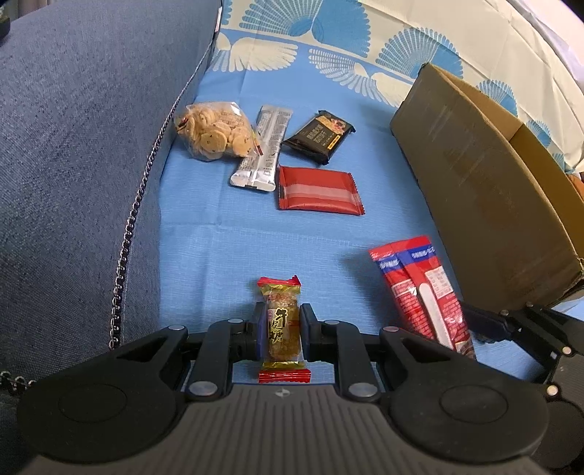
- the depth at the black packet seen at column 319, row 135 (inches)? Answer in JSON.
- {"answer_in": 11.2}
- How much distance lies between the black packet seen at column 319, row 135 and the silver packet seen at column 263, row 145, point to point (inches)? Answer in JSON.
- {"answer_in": 2.7}
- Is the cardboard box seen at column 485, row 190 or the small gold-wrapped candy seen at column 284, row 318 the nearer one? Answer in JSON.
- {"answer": "small gold-wrapped candy"}
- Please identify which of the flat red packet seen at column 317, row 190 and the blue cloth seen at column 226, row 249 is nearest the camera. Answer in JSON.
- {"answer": "blue cloth"}
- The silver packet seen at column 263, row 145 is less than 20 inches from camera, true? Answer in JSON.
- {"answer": true}
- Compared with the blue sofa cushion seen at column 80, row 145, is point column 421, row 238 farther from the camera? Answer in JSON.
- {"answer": true}
